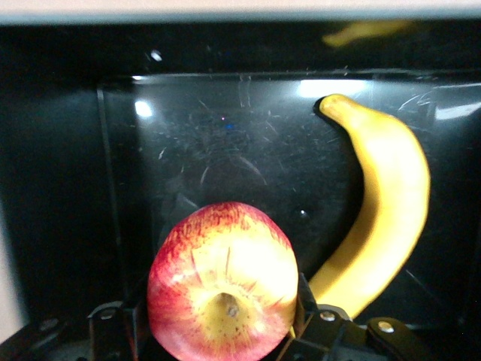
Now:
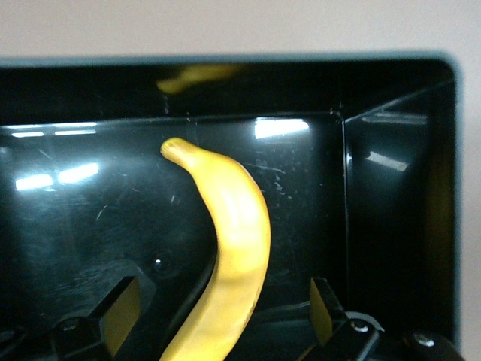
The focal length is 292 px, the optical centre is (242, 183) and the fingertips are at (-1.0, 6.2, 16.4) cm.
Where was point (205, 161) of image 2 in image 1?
[370, 119]
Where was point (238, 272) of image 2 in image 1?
[397, 227]
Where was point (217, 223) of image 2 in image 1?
[377, 180]
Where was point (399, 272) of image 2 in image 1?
out of view
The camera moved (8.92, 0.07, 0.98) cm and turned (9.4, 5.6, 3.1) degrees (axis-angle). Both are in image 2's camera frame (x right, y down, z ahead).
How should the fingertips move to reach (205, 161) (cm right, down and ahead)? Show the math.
Same point in image 1: (370, 119)
Lens distortion: small
With the camera's turn undone = (370, 119) rotated by (-9.4, -5.6, -3.1) degrees = (333, 164)
Shift in x = 333 - 205 = 128 px
Pixels from centre = 333 - 242 = 91 px
Depth = (focal length × move right - pixels from centre × move ahead) / shift = (292 × 8.92 - 91 × 0.98) / 128 = (2604.64 - 89.18) / 128 = 2515.46 / 128 = 19.7 cm
Right of the camera = (x - centre x) × depth / focal length = (205 - 242) × 19.7 / 292 = -2.5 cm
Down from the camera = (y - centre y) × depth / focal length = (161 - 183) × 19.7 / 292 = -1.5 cm
Offset = (right, down, depth) - fingertips = (-2.5, -1.5, 19.7) - (-1.0, 6.2, 16.4) = (-1.5, -7.7, 3.3) cm
Between the fingers? no
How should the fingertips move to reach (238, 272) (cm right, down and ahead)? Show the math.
Same point in image 1: (397, 227)
Lens distortion: small
With the camera's turn undone = (397, 227) rotated by (-9.4, -5.6, -3.1) degrees = (370, 267)
Shift in x = 370 - 238 = 132 px
Pixels from centre = 370 - 242 = 128 px
Depth = (focal length × move right - pixels from centre × move ahead) / shift = (292 × 8.92 - 128 × 0.98) / 132 = (2604.64 - 125.44) / 132 = 2479.2 / 132 = 18.8 cm
Right of the camera = (x - centre x) × depth / focal length = (238 - 242) × 18.8 / 292 = -0.3 cm
Down from the camera = (y - centre y) × depth / focal length = (272 - 183) × 18.8 / 292 = 5.7 cm
Offset = (right, down, depth) - fingertips = (-0.3, 5.7, 18.8) - (-1.0, 6.2, 16.4) = (0.7, -0.5, 2.4) cm
Between the fingers? no
